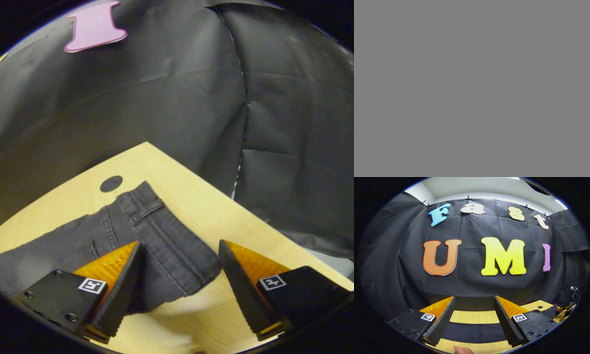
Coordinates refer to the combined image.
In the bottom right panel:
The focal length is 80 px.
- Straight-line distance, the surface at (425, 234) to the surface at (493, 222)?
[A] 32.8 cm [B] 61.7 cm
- B
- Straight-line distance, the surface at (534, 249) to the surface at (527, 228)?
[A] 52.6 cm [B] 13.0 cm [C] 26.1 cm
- C
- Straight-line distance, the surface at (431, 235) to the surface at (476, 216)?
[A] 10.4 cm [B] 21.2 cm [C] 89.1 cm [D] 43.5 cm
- D
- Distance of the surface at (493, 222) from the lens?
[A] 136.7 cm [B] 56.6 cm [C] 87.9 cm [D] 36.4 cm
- B
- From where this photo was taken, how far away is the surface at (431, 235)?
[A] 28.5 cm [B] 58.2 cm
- B
